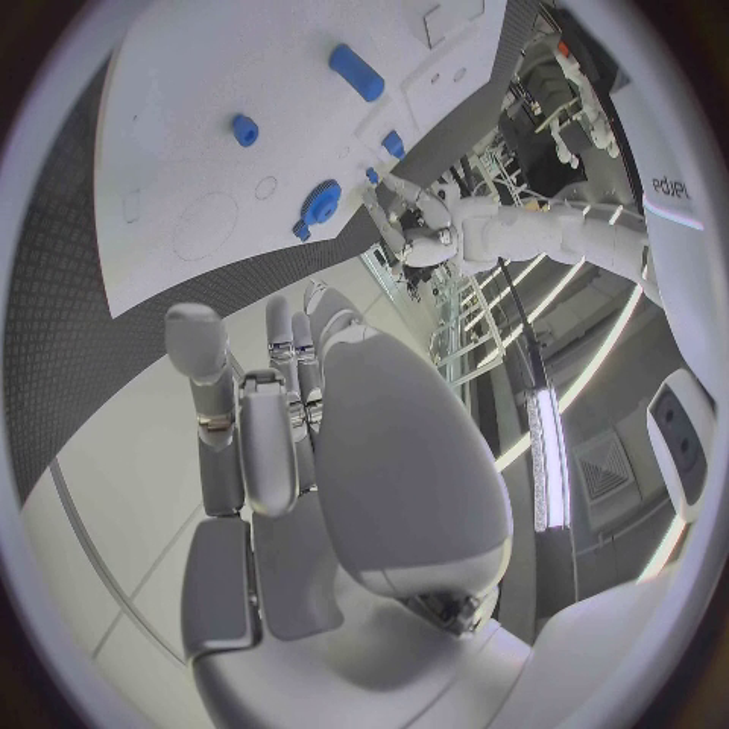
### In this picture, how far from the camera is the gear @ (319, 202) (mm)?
roughly 218 mm

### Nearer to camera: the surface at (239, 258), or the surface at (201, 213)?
the surface at (201, 213)

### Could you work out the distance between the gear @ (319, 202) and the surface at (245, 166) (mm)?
roughly 115 mm

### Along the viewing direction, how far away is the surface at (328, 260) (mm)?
roughly 486 mm

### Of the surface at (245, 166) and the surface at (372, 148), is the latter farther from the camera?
yes

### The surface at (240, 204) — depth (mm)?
roughly 146 mm

